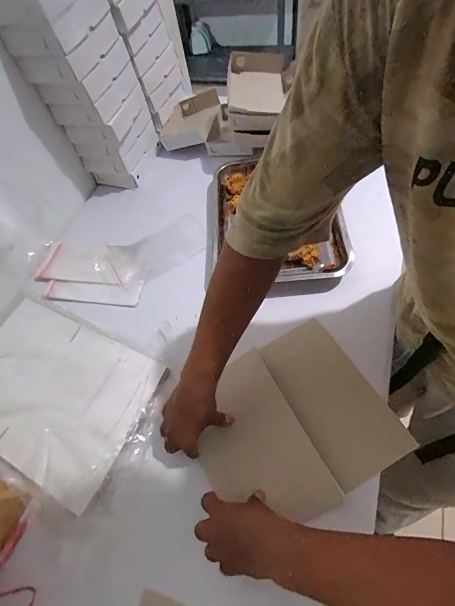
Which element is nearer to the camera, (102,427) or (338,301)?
(102,427)

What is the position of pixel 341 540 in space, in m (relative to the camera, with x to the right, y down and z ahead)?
(0.101, 0.211, 0.266)

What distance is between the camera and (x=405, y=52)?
0.185 meters

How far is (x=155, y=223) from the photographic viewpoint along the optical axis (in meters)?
0.705

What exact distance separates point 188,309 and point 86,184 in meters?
0.469

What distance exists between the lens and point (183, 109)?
0.816m

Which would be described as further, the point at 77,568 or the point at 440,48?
the point at 77,568

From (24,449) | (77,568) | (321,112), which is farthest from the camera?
(24,449)

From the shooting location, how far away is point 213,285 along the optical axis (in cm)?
36.7

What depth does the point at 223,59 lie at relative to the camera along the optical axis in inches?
79.51

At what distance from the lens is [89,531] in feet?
1.393

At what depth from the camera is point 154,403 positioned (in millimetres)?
477

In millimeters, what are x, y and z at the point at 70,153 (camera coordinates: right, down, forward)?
(-361, -344, 694)

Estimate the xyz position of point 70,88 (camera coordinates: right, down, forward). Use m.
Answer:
(-0.285, -0.390, 0.548)

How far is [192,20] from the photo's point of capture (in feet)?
5.672

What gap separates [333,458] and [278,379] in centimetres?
13.8

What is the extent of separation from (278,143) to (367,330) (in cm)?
37.5

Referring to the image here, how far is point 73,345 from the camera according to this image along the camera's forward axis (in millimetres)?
559

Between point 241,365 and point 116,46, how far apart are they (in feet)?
2.120

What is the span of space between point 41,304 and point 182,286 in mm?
282

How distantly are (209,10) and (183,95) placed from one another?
1.500 metres

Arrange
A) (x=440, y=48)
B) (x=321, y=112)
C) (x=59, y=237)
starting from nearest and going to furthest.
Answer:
(x=440, y=48) → (x=321, y=112) → (x=59, y=237)

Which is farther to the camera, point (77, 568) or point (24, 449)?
point (24, 449)
